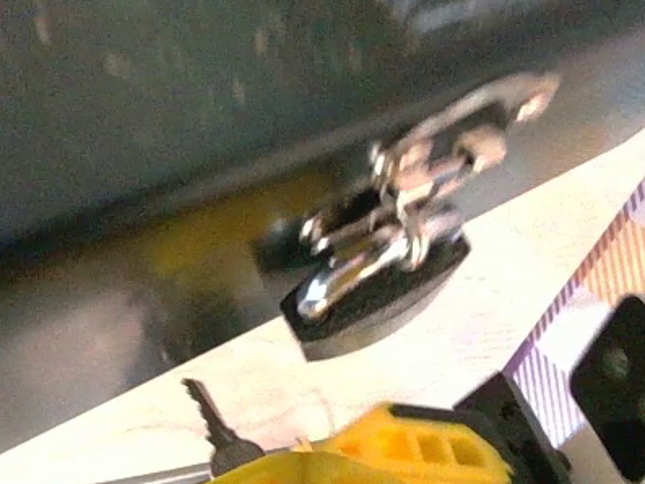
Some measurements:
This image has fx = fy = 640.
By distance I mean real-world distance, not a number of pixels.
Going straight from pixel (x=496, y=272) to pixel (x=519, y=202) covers 2.9 inches.
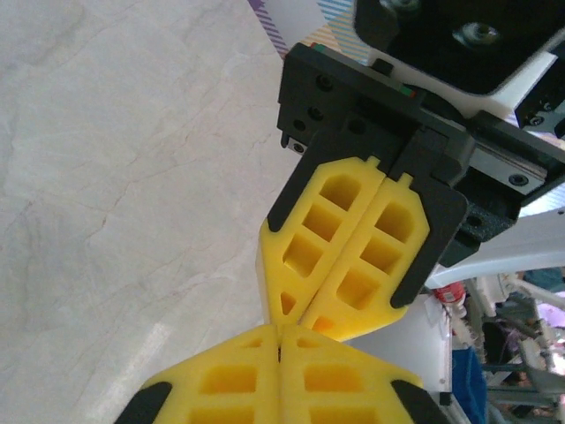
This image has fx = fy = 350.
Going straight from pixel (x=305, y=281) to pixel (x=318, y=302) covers 0.3 inches.
